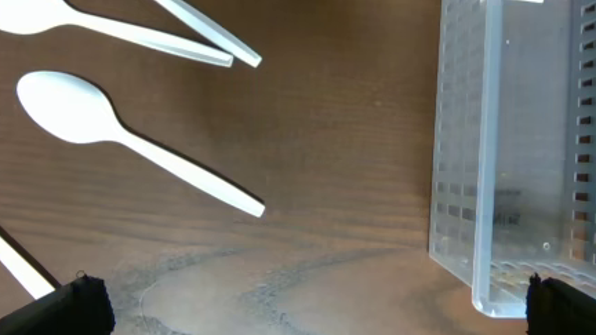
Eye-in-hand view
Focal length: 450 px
1. Distance of the thin white handle seen at <182, 168> from the gripper fingertips? Tell me briefly.
I'd put it at 20.6 cm.
